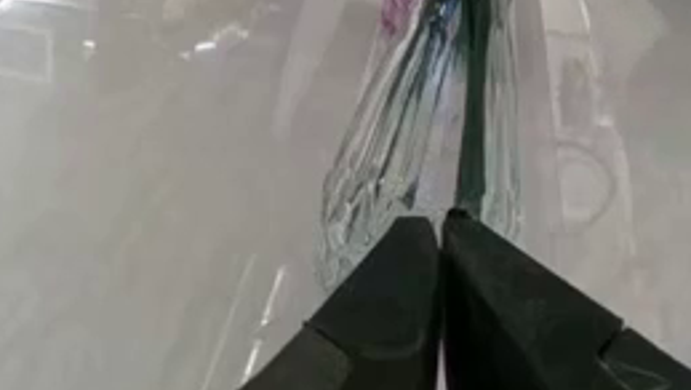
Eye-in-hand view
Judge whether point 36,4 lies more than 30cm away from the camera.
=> Yes
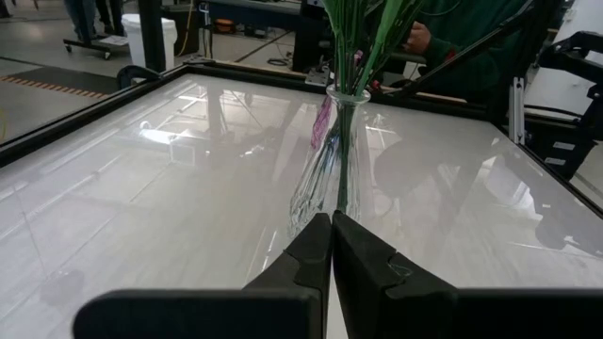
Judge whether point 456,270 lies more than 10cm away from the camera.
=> Yes
